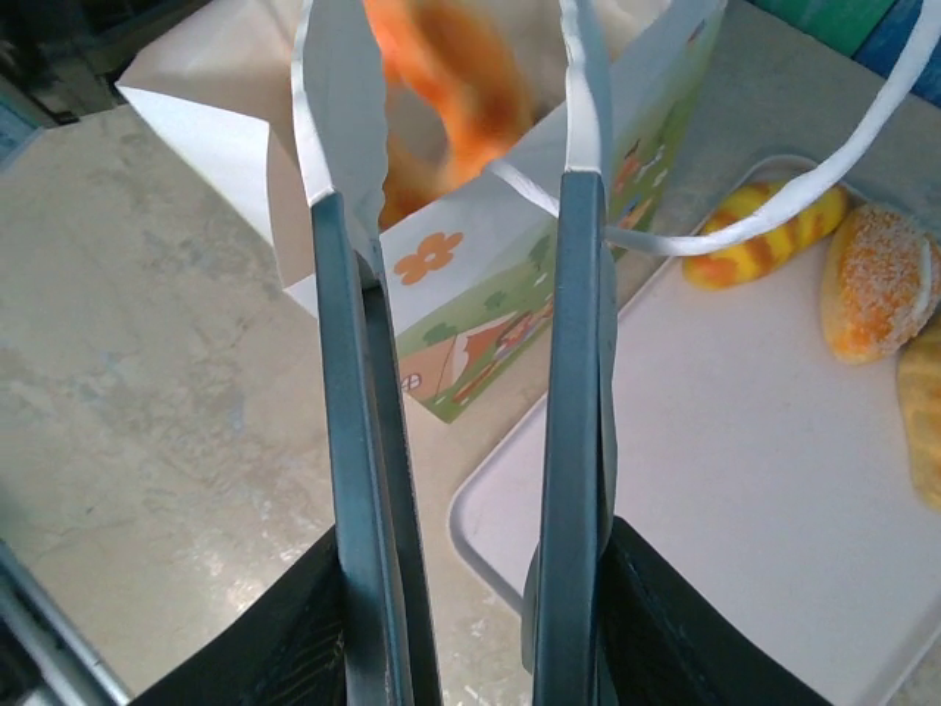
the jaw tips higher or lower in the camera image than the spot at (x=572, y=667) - Higher.
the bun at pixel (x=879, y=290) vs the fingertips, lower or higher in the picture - Higher.
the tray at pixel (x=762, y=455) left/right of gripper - Right.
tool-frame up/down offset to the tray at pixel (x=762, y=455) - Down by 168 mm.
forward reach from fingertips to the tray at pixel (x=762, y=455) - 241 mm.
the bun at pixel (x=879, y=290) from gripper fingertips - 368 mm.
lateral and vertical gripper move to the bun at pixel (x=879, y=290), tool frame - Right by 249 mm and down by 59 mm.
